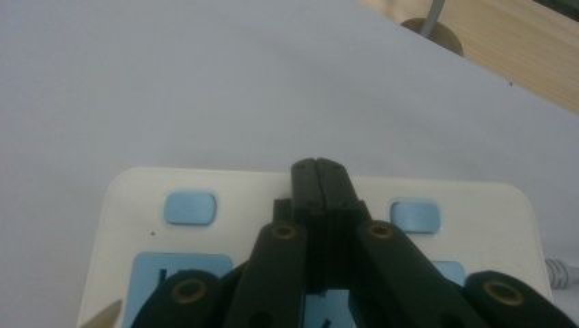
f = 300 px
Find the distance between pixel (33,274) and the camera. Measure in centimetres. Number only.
12.5
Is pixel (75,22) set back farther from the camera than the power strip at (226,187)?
Yes
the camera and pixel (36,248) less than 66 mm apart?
No
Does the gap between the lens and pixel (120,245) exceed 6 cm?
Yes
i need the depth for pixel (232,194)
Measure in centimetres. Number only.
11.0
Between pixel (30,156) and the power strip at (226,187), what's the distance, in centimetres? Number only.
10.3
